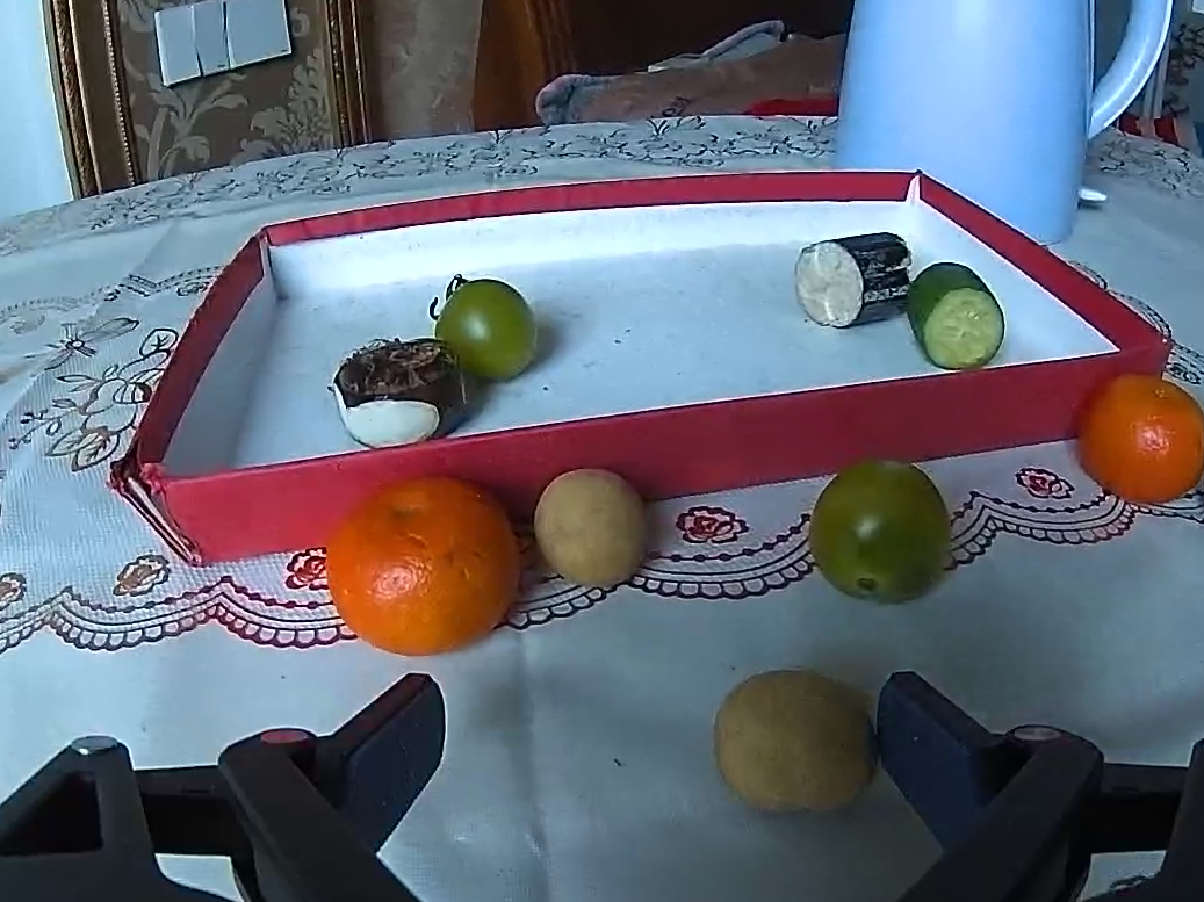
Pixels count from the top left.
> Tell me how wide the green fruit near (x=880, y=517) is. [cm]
About 3.4cm, judging by the image.
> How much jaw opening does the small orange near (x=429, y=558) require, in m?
That'd be about 0.043m.
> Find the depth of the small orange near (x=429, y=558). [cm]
Looks like 18.0cm.
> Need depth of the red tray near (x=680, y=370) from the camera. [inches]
Depth: 11.8in.
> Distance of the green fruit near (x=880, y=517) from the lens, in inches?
It's roughly 7.7in from the lens.
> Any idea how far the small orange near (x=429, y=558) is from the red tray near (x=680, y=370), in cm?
About 14.4cm apart.
